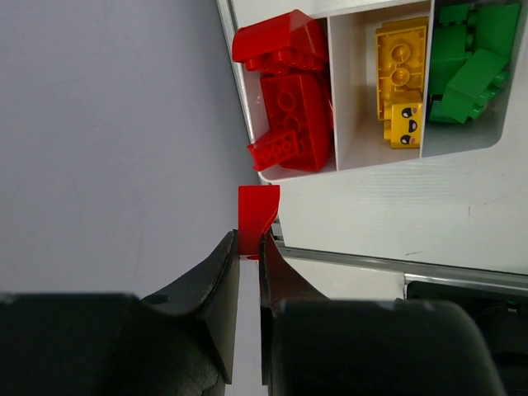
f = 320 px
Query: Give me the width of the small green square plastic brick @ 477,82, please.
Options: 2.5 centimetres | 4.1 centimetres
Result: 2.5 centimetres
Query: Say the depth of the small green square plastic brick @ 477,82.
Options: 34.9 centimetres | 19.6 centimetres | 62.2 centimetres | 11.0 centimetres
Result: 19.6 centimetres
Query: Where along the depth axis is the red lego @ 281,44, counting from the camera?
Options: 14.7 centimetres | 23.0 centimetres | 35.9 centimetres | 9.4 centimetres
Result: 14.7 centimetres
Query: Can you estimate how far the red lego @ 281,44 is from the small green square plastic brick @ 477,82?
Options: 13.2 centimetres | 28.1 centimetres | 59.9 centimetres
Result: 13.2 centimetres
